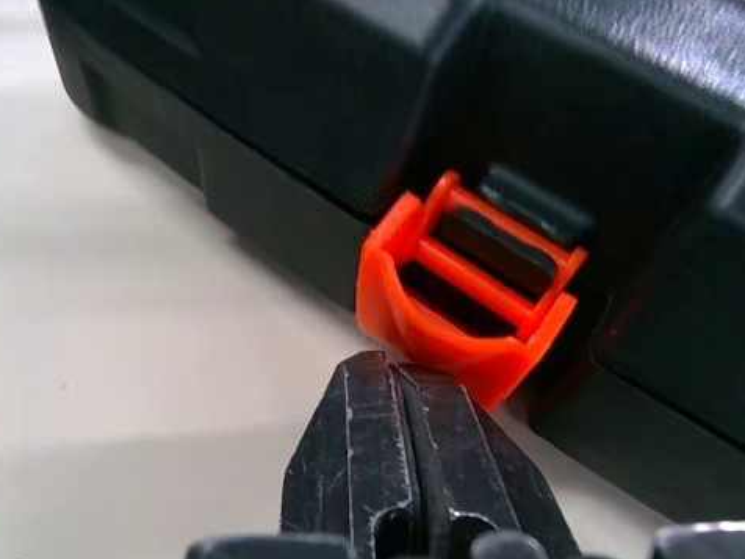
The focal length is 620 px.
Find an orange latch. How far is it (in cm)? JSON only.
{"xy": [467, 321], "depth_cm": 9.2}
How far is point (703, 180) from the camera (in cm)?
7.5
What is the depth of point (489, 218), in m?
0.09
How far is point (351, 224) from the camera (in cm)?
9.7
